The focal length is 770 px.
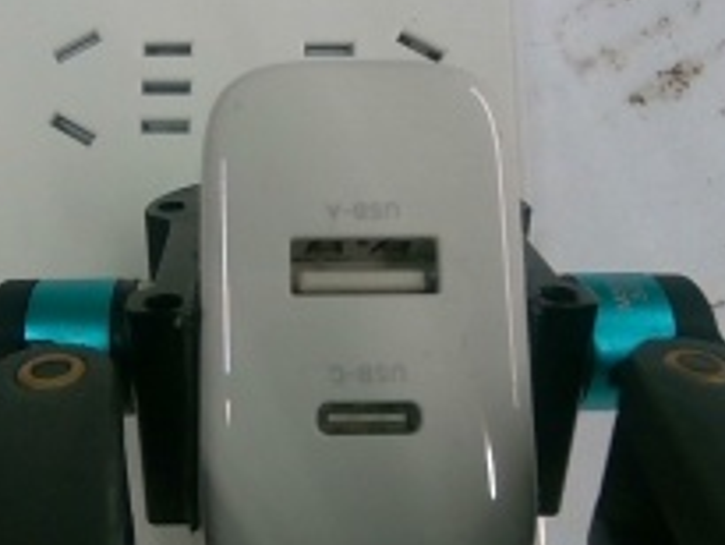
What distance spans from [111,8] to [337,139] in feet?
0.18

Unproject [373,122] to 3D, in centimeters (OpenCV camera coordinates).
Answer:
(0.1, -1.7, 8.6)

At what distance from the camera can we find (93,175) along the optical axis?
4.44 inches

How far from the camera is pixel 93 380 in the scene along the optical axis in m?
0.07

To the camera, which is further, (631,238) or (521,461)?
(631,238)

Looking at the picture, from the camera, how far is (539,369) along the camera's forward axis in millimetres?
88

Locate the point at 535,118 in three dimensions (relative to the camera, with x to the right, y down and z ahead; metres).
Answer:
(0.033, -0.030, 0.154)

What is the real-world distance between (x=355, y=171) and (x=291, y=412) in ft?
0.09

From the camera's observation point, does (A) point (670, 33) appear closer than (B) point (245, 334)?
No

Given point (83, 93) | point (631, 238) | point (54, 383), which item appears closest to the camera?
point (54, 383)

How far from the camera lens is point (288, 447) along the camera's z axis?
7.8cm

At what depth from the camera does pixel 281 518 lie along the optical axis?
76 millimetres

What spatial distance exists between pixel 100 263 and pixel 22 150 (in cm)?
2.2

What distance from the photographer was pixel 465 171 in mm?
86

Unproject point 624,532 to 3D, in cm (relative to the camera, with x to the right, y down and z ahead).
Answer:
(2.6, 2.6, 8.0)

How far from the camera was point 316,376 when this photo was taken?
0.08m

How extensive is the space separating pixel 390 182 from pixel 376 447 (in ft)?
0.09

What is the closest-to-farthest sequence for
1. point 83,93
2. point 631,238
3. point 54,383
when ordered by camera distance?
point 54,383, point 83,93, point 631,238

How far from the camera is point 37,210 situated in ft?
0.36

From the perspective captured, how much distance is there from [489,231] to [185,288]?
34 millimetres

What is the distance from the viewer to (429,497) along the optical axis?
7.8 centimetres

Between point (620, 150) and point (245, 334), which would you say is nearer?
point (245, 334)
